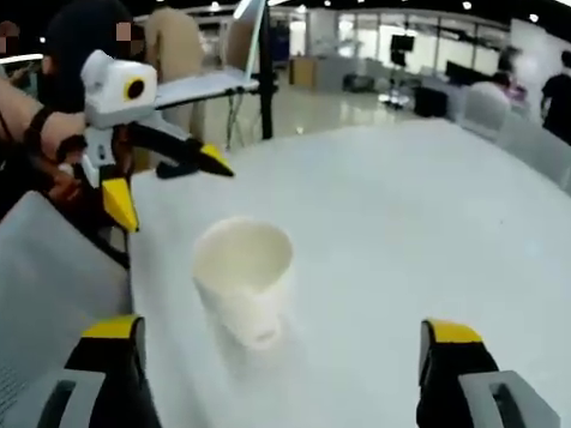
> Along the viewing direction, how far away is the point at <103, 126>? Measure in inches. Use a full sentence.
By my estimate, the point at <103, 126> is 7.9 inches from the camera.
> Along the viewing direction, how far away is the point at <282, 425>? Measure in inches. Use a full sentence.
By my estimate, the point at <282, 425> is 6.1 inches from the camera.
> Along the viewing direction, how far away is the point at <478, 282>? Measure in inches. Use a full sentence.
By my estimate, the point at <478, 282> is 10.4 inches from the camera.
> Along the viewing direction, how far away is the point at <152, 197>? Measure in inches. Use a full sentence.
By my estimate, the point at <152, 197> is 16.5 inches from the camera.
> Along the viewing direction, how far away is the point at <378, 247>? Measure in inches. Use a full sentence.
By my estimate, the point at <378, 247> is 12.8 inches from the camera.
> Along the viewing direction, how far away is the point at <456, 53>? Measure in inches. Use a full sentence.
By my estimate, the point at <456, 53> is 140.9 inches from the camera.
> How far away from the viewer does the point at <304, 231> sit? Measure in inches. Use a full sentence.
The z-distance from the camera to the point at <304, 231> is 13.8 inches.
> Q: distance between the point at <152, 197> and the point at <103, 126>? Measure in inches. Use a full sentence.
The estimated distance from the point at <103, 126> to the point at <152, 197> is 9.2 inches.
